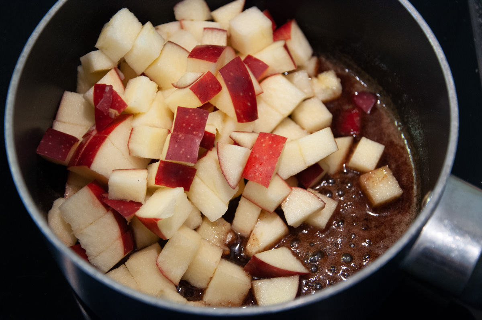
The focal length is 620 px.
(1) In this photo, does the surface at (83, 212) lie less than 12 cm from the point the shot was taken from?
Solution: No.
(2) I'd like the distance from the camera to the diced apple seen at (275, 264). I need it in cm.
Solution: 22.3 cm.
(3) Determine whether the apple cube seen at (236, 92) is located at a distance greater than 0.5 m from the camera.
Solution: No.
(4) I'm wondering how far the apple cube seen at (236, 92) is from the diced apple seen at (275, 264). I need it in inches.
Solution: 2.6 in.
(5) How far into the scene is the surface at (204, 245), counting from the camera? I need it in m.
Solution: 0.227 m.
